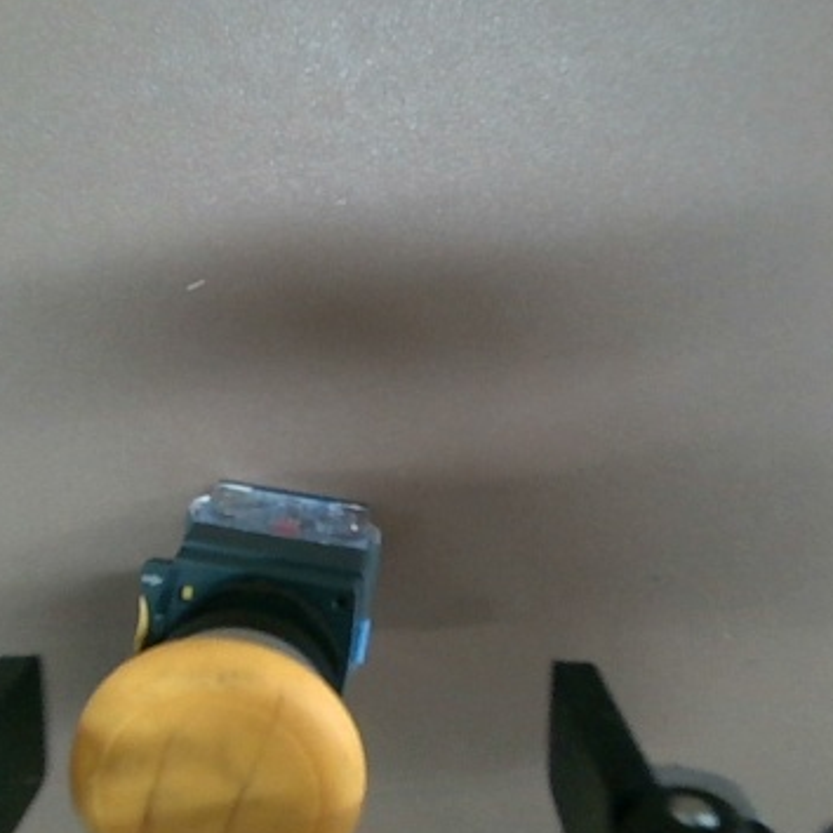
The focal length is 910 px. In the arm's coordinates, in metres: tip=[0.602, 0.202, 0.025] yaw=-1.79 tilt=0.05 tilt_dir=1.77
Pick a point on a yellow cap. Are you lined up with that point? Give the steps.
Yellow cap: at (215, 754)
Where the gripper would land: (306, 690)
Error right in the picture ≈ -0.007 m
Error up in the picture ≈ 0.017 m, ignoring height (the point only appears below the landing spot because of the viewpoint)
Picture right, in the arm's axes = (cos(yaw), sin(yaw)) = (cos(-1.79), sin(-1.79)) = (-0.217, -0.976)
Picture up, in the arm's axes = (-sin(yaw), cos(yaw)) = (0.976, -0.217)
Move = error right × picture right + error up × picture up = -0.007 × (-0.217, -0.976) + 0.017 × (0.976, -0.217) = (0.018, 0.003) m
Goal = tip + move = (0.602, 0.202) + (0.018, 0.003) = (0.620, 0.205) m
Distance to move = √(0.018² + 0.003²) = 0.018 m
Lined up (within 0.02 m)? 0.018 < 0.02, so yes
